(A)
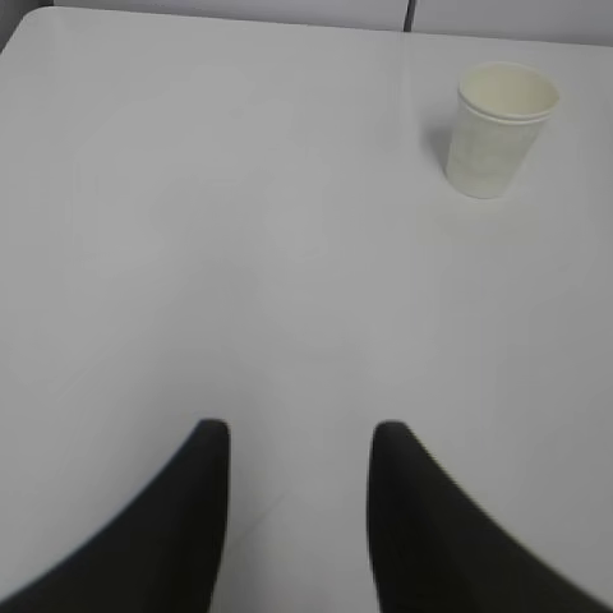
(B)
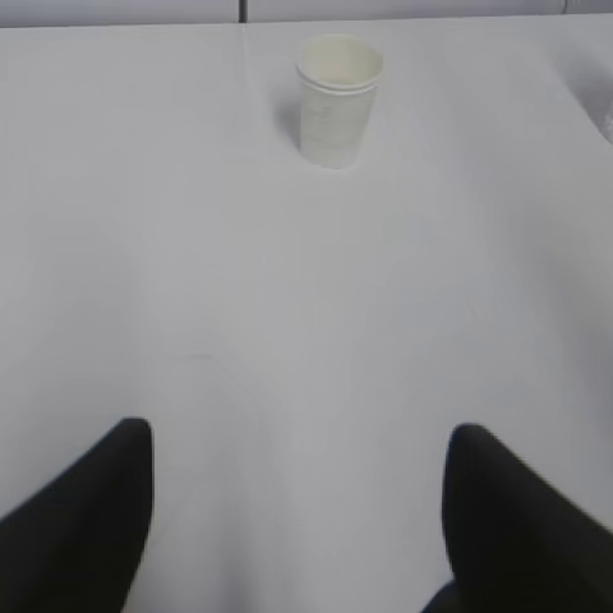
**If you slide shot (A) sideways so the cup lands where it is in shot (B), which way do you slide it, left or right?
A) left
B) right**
A)

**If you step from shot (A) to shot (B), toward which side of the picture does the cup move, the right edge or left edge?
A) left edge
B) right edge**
A)

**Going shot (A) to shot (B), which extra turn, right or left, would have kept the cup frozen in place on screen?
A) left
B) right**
A)

